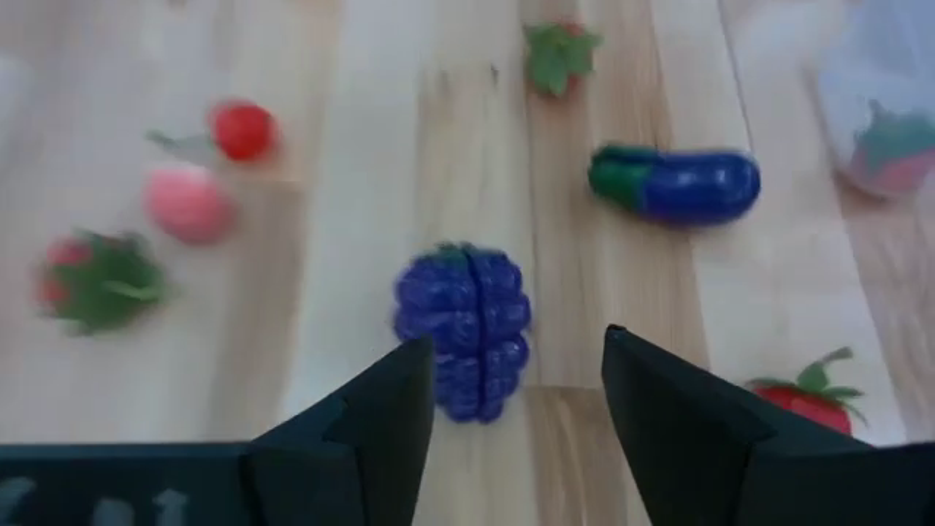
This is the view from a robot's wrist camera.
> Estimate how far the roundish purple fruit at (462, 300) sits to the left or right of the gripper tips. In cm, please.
1.3 left
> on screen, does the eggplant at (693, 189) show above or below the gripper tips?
Above.
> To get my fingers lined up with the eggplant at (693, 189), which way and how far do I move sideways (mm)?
84 right
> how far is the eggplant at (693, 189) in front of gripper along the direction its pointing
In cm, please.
10.5
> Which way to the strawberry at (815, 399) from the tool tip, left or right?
right
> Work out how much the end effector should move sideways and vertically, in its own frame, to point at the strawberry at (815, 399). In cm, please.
11.8 right, then 5.0 down
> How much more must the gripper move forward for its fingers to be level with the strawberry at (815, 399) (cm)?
5.1
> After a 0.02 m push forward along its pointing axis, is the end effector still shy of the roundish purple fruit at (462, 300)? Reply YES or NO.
YES.
